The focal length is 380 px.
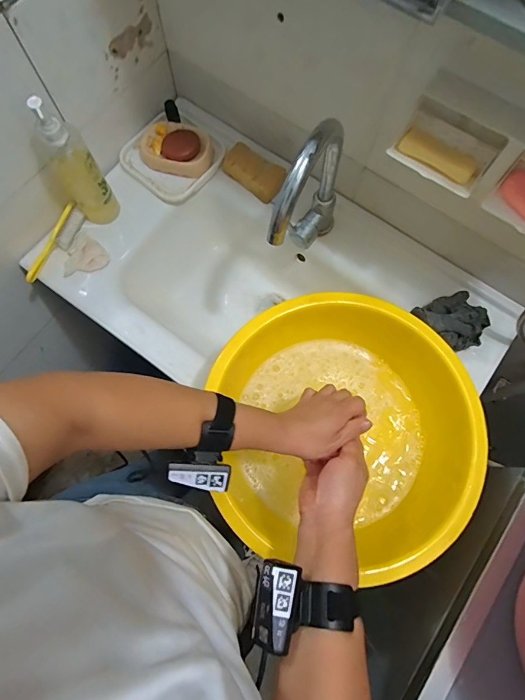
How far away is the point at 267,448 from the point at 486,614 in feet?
1.298

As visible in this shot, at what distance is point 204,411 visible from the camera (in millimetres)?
394

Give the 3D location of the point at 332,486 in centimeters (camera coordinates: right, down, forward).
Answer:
(7.5, 14.5, 40.5)

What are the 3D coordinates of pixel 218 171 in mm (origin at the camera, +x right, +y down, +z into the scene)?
(-87, -353, 757)

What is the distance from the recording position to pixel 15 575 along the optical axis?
0.183 metres

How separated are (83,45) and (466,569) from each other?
0.963 meters

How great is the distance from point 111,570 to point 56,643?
5.2cm

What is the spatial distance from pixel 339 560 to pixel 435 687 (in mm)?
297

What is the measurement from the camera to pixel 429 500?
1.714ft

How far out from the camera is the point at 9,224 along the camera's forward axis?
0.650 m

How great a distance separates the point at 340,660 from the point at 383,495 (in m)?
0.302

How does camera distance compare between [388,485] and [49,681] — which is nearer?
[49,681]

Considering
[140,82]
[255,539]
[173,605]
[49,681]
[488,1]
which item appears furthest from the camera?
[140,82]

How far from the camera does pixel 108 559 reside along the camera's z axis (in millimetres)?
234

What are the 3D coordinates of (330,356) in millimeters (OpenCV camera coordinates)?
(116, 11, 648)

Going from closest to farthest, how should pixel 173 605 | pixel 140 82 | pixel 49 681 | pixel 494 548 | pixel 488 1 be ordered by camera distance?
pixel 49 681 < pixel 173 605 < pixel 488 1 < pixel 494 548 < pixel 140 82

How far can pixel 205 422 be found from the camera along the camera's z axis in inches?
15.40

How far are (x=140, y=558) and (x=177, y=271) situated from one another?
62.8 centimetres

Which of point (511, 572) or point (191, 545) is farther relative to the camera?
point (511, 572)

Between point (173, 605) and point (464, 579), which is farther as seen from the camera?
point (464, 579)

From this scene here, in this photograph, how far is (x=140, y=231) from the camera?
74.8 cm

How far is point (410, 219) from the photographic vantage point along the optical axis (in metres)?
0.685

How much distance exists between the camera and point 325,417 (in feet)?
1.440
